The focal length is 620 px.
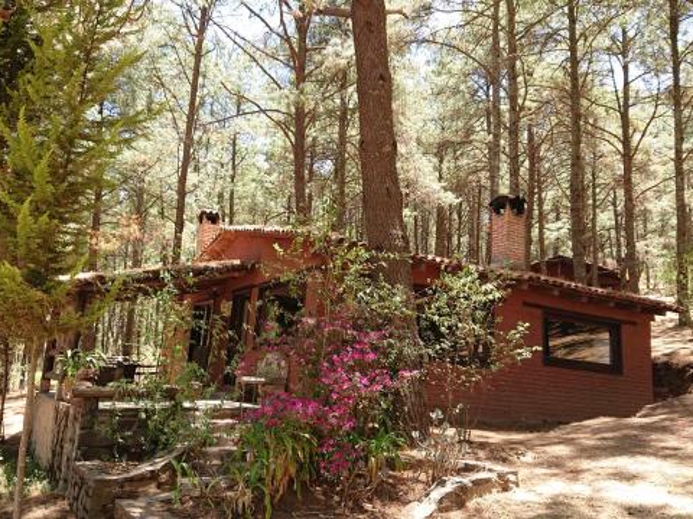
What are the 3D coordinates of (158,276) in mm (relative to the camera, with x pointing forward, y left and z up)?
(12027, 3657, -322)

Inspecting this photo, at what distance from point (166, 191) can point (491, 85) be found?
14.0 m

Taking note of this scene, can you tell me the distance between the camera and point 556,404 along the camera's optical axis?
43.5 feet

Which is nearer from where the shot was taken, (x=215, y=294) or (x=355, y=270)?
(x=355, y=270)

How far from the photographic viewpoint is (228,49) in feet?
63.7

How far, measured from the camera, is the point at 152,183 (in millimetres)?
25366

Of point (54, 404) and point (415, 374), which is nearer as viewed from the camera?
point (415, 374)

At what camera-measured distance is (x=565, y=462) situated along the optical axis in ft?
23.2

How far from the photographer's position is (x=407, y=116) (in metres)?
19.3

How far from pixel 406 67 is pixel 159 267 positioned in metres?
10.3

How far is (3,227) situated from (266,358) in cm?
567

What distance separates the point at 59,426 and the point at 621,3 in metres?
17.2

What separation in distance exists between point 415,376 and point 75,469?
436 cm

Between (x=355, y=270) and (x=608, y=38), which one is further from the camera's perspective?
(x=608, y=38)

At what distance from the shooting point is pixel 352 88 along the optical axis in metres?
20.1

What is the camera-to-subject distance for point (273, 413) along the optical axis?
5890 millimetres

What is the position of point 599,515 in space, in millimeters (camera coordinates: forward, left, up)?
(5204, -2085, -2112)

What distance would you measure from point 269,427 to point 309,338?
106cm

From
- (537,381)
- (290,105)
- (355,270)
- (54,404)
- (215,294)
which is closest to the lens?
(355,270)

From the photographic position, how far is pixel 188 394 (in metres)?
7.64

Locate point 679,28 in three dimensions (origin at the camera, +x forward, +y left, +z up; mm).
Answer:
(20138, -10567, 7365)

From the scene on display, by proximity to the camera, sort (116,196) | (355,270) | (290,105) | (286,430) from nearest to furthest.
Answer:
(286,430) → (355,270) → (290,105) → (116,196)

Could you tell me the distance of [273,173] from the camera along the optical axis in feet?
92.4
